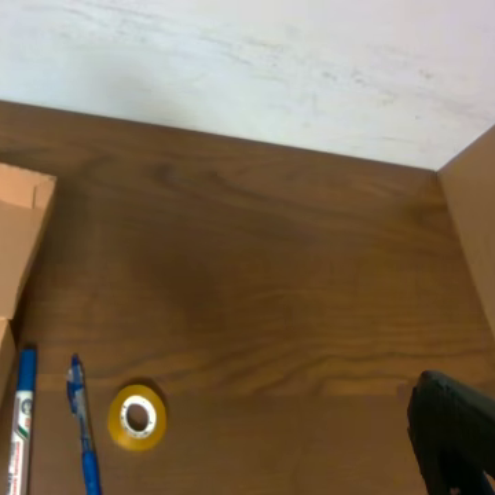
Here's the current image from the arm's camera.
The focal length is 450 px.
Input: Suppose the gripper grabbed at its current spot and missed the tape roll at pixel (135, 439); from the camera's view, was the miss to the right or left of the tape roll?
Output: Right
Input: Sideways bump of the tape roll with the gripper: trailing edge is left or right, camera view?
Output: Right
